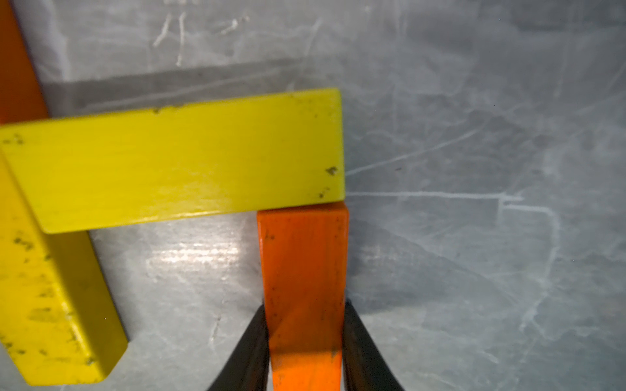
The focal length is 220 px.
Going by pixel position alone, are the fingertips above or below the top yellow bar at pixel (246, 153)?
below
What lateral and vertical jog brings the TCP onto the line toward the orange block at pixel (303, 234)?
2 mm left and 45 mm up
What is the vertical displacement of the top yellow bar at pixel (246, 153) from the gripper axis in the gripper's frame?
69 mm up
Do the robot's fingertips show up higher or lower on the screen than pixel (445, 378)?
higher
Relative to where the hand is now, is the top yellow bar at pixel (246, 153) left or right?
left
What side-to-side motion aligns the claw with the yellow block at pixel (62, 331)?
87 mm left
